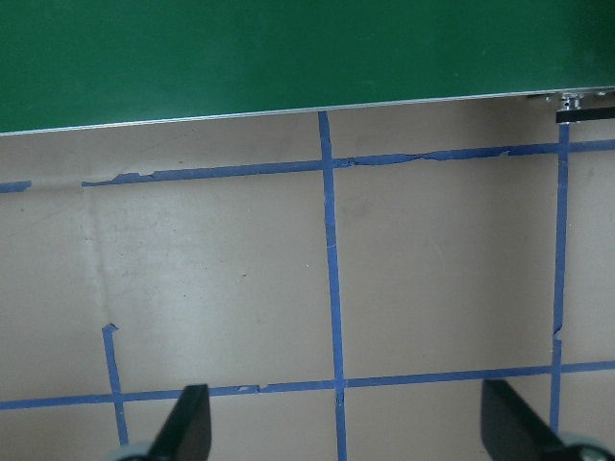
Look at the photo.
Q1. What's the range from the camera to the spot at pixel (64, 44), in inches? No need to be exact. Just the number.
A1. 14

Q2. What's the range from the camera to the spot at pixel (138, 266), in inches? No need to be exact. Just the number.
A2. 19

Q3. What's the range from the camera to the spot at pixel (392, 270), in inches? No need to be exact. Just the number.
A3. 19

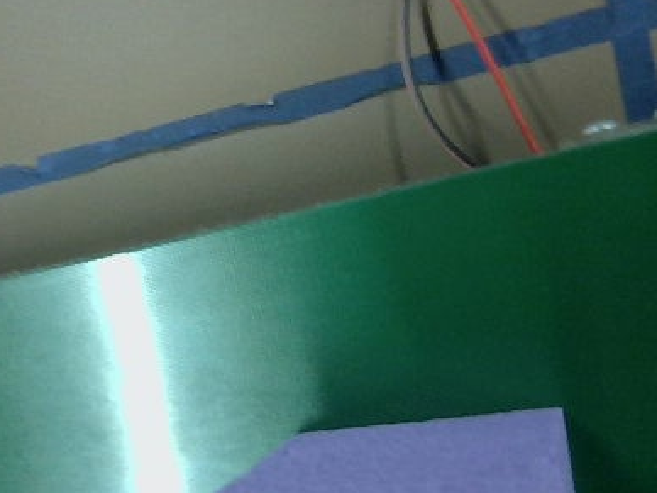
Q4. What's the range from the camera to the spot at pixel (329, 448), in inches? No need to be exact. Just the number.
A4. 6

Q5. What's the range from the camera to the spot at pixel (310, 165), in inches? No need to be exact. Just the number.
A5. 10

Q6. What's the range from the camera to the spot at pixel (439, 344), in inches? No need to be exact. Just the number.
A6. 7

